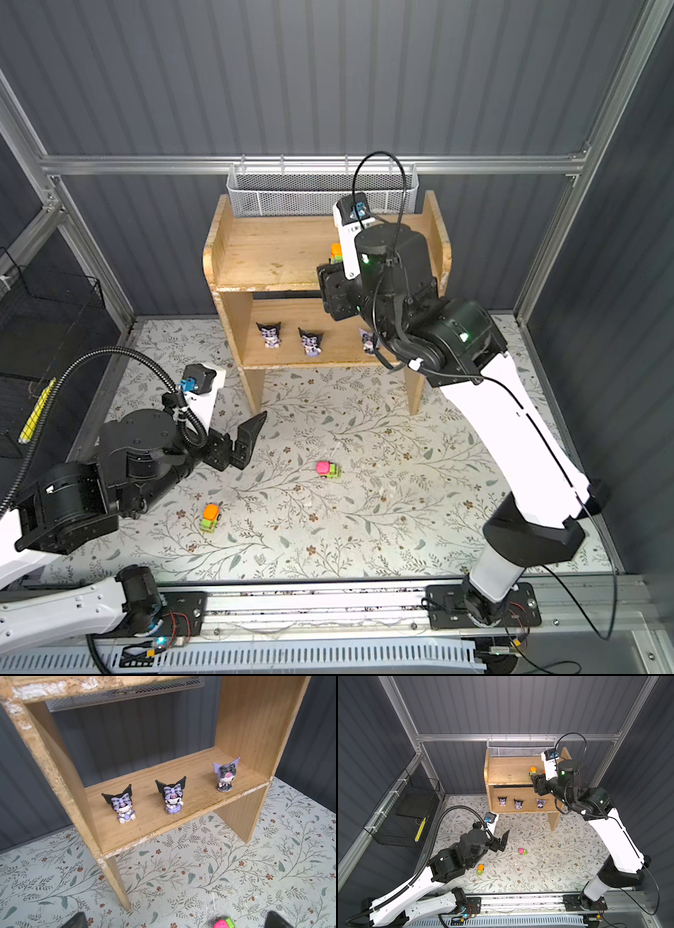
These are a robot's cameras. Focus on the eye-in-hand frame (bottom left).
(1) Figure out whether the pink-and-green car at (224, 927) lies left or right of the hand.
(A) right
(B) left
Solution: (A) right
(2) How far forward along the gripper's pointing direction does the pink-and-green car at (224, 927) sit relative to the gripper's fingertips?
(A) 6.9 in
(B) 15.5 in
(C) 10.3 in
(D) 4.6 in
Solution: (A) 6.9 in
